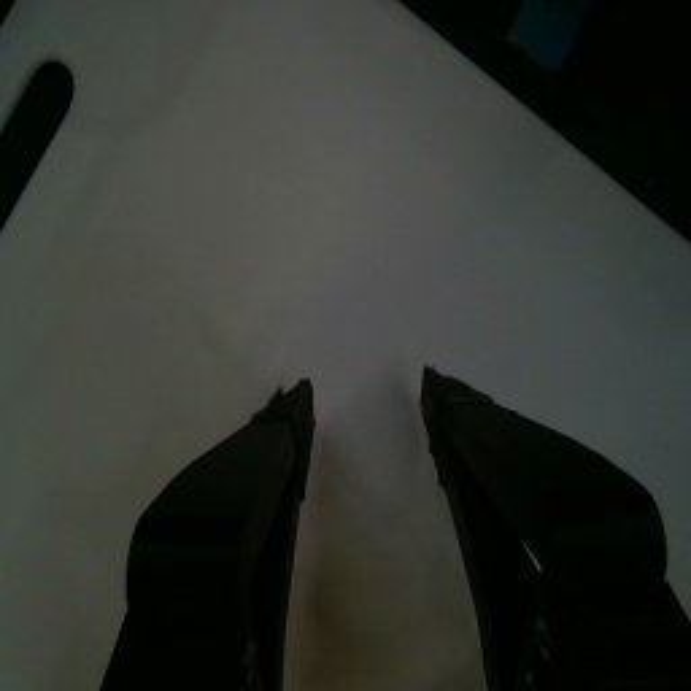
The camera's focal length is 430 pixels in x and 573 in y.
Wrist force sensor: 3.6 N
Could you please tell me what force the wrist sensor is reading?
3.6 N
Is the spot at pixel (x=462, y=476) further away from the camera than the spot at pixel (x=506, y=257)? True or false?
false
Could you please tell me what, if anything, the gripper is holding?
Nothing
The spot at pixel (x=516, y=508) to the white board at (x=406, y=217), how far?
about 10.4 cm
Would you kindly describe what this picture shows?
In a dimly lit view, two dark gripper fingers reach over a pale, flat board with a rounded dark slot near its left side, and the area beyond it is very dark.
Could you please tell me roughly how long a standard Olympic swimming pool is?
A standard Olympic swimming pool is 50 metres long.
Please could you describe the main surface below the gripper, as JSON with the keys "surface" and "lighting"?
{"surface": "pale, flat board", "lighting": "dim"}
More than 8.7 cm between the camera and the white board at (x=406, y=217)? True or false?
true
